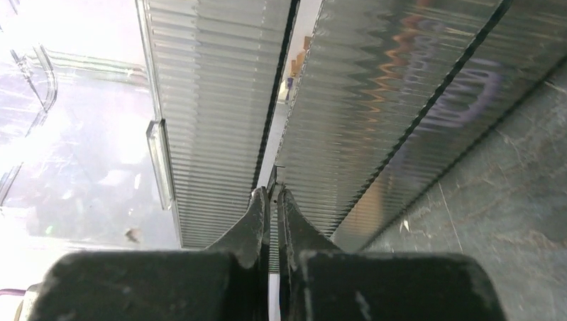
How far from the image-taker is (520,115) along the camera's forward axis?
0.451ft

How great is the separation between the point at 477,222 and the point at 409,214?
5.8 centimetres

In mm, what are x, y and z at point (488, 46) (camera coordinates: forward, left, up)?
(119, -80, 44)

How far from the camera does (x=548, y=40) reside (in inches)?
4.62

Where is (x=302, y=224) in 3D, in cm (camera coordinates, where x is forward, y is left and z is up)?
(9.7, -0.6, -2.0)

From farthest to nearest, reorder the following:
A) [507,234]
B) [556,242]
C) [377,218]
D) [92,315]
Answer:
1. [377,218]
2. [507,234]
3. [556,242]
4. [92,315]

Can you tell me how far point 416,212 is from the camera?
0.205 meters

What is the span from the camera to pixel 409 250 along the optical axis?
0.686ft

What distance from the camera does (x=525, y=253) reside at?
0.423ft

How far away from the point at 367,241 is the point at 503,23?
0.177 meters

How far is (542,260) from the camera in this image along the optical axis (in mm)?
122

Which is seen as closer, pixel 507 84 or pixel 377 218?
pixel 507 84

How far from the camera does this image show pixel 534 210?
0.418 feet

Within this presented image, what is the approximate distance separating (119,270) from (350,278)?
0.025 m

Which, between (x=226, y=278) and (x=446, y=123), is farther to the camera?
(x=446, y=123)

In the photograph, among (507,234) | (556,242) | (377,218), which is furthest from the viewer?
(377,218)

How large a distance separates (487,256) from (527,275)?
0.066 feet

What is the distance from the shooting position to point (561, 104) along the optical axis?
0.398 feet

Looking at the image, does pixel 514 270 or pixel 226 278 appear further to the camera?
pixel 514 270

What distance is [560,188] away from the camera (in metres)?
0.118

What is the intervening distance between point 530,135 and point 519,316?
7.7cm

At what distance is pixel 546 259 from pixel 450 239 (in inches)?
2.06

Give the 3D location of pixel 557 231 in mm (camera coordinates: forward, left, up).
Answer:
(118, -105, -27)
